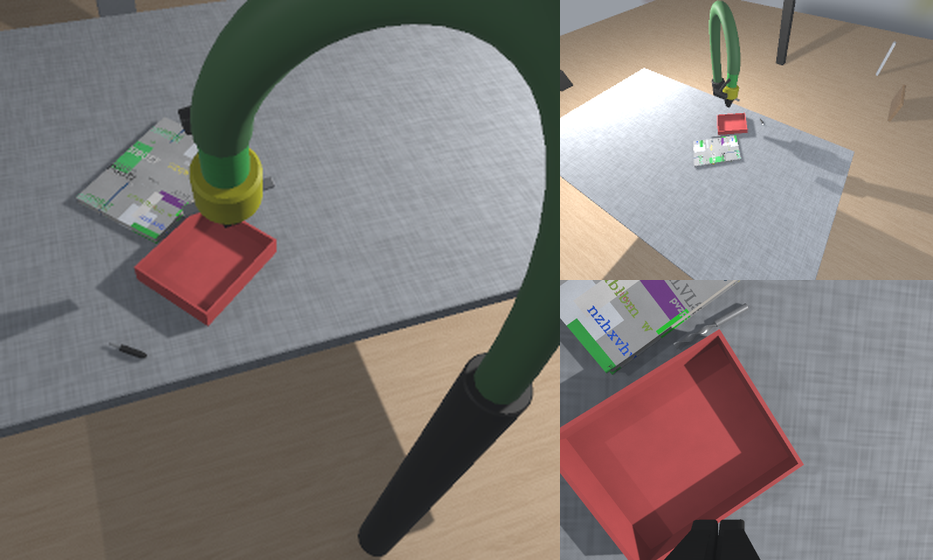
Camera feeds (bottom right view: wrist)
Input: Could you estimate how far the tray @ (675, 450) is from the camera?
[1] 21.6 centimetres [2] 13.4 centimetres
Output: 1
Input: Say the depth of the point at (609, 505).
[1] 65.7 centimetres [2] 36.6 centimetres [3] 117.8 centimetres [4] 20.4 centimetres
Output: 4
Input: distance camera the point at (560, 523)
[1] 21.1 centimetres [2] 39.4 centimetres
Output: 1
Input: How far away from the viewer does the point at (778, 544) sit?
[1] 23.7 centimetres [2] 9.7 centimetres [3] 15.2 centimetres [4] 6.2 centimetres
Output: 1
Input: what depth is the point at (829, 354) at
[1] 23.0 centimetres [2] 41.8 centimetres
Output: 1
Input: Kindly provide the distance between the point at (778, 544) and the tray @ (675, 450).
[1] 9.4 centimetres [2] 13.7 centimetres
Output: 2
